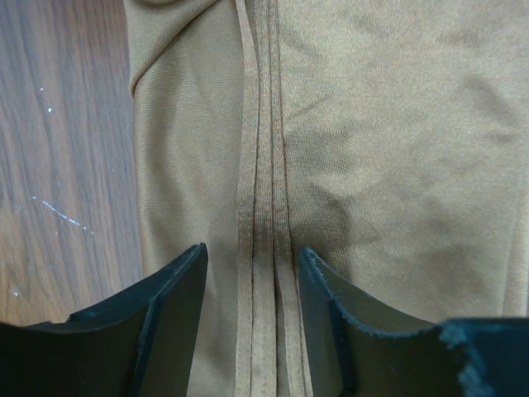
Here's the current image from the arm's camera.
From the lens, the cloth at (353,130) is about 141 mm away.
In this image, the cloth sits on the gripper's right.
